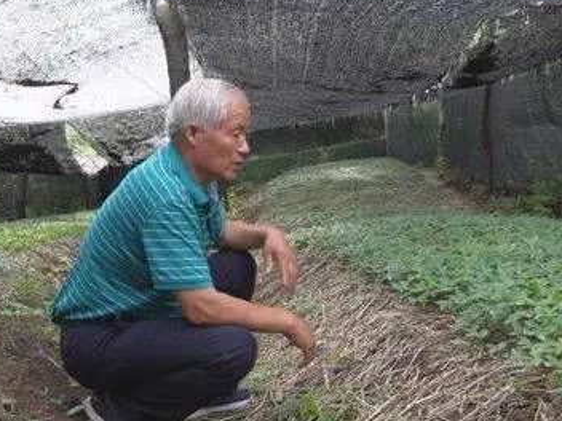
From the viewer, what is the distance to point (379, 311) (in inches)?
124

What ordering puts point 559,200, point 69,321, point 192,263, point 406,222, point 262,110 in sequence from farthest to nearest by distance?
point 262,110 → point 559,200 → point 406,222 → point 69,321 → point 192,263

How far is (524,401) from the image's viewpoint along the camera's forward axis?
1911mm

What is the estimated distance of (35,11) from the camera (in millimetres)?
5458

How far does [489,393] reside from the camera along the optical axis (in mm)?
2024

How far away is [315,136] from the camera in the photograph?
44.3 ft

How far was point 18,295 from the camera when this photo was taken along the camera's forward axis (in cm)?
394

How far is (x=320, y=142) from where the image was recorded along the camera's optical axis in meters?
13.5

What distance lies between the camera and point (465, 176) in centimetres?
966

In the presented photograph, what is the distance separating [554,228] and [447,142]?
5.99 metres

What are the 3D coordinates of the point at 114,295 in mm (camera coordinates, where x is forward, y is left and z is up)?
(2611, 529, -272)

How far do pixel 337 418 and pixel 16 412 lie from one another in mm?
1044

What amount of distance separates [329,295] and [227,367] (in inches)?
53.7

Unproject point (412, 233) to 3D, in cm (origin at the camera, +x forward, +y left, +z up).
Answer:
(468, -75, -13)

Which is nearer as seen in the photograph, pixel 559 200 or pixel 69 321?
pixel 69 321

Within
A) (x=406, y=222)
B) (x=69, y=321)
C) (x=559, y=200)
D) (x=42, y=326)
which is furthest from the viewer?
(x=559, y=200)

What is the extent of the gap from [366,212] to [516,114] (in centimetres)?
210

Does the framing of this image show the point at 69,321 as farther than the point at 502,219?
No

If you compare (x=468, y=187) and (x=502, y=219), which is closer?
(x=502, y=219)

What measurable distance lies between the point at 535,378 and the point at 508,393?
7cm

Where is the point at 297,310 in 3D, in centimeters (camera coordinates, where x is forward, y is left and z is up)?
(389, -8, -48)

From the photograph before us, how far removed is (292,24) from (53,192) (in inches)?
319

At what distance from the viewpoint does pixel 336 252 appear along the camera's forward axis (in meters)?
4.60
